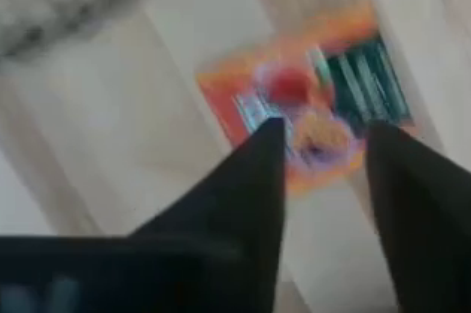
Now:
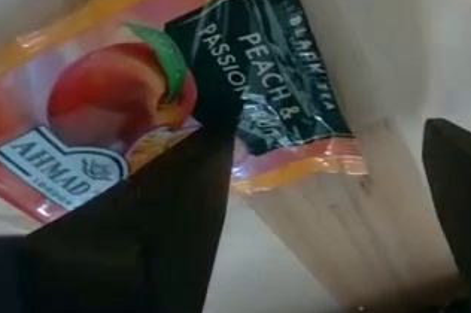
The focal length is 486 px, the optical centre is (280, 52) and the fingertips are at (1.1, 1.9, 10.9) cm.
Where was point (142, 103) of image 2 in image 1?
[306, 89]
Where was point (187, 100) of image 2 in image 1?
[329, 95]
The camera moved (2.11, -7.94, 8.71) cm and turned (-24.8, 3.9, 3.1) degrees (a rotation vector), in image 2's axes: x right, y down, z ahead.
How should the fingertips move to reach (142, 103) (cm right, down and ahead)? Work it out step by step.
In image 1: (306, 89)
Lens distortion: small
Without the rotation = (306, 89) rotated by (24.8, -3.9, -3.1) degrees = (269, -130)
Shift in y = -130 - 103 = -233 px
Pixels from centre = -130 - 52 = -182 px
Depth = (focal length * move down - pixels from centre * move ahead) / shift = (486 * (-7.94) - (-182) * 8.71) / (-233) = (-3858.84 - (-1585.22)) / (-233) = -2273.62 / (-233) = 9.8 cm
Right of the camera = (x - centre x) * depth / focal length = (142 - 280) * 9.8 / 486 = -2.8 cm
Down from the camera = (y - centre y) * depth / focal length = (103 - 52) * 9.8 / 486 = 1.0 cm
From the fingertips = (right, down, depth) - fingertips = (-2.8, 1.0, 9.8) - (1.1, 1.9, 10.9) = (-3.9, -0.9, -1.1) cm
Between the fingers? maybe
